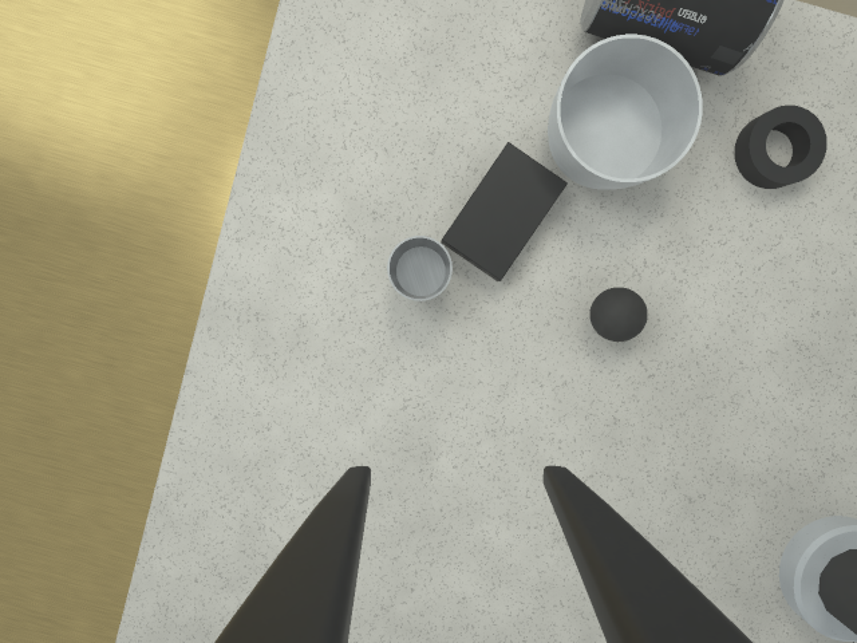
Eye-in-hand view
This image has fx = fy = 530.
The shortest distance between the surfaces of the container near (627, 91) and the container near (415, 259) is 102 millimeters.
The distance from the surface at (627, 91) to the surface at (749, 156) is 99 millimeters.
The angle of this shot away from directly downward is 3°.
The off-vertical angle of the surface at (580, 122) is 90°.
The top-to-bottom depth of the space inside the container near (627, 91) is 46 millimeters.
